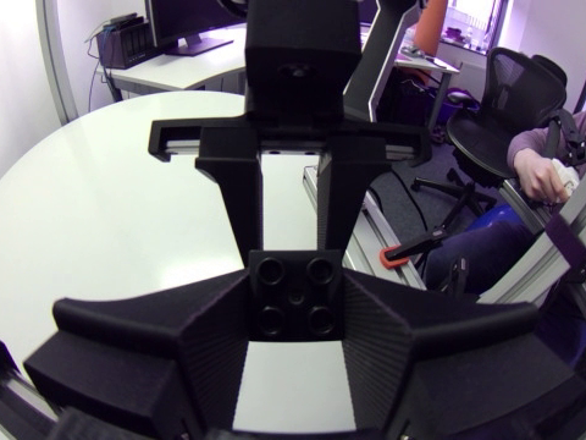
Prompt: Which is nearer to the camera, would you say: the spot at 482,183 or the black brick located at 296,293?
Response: the black brick located at 296,293

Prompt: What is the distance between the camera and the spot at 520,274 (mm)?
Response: 134 mm

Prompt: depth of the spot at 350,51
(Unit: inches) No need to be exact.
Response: 3 in

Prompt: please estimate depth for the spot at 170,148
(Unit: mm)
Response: 144 mm

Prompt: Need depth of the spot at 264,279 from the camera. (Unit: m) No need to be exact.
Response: 0.09 m

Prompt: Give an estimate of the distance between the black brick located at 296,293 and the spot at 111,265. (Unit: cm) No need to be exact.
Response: 38 cm

